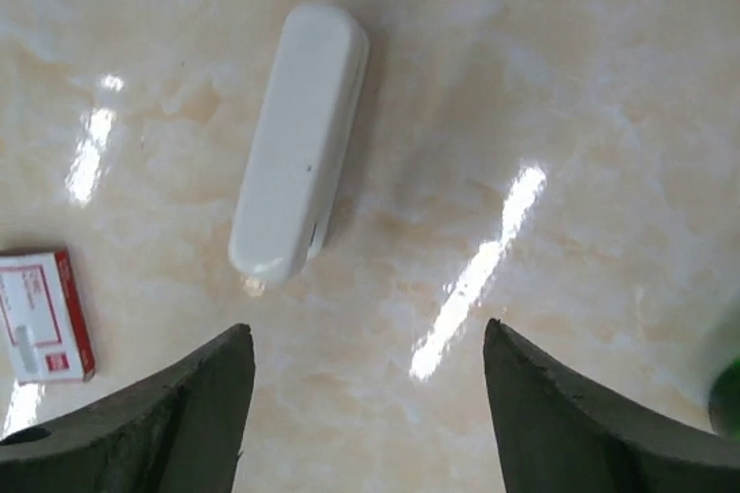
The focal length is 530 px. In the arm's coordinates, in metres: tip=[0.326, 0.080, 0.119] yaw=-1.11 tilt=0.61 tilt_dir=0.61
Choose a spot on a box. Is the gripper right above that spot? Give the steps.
Box: at (30, 285)
Going straight down, the gripper lands at: (395, 246)
Gap right in the picture ≈ -0.180 m
Gap up in the picture ≈ -0.022 m
Picture right, in the arm's axes = (cos(yaw), sin(yaw)) = (cos(-1.11), sin(-1.11)) = (0.445, -0.896)
Picture up, in the arm's axes = (-sin(yaw), cos(yaw)) = (0.896, 0.445)
Move = gap right × picture right + gap up × picture up = -0.180 × (0.445, -0.896) + (-0.022) × (0.896, 0.445) = (-0.100, 0.151) m
New position = tip + move = (0.326, 0.080) + (-0.100, 0.151) = (0.226, 0.231) m
Length of the move = √((-0.100)² + 0.151²) = 0.181 m
Lined up (within 0.02 m)? 0.181 ≥ 0.02, so no
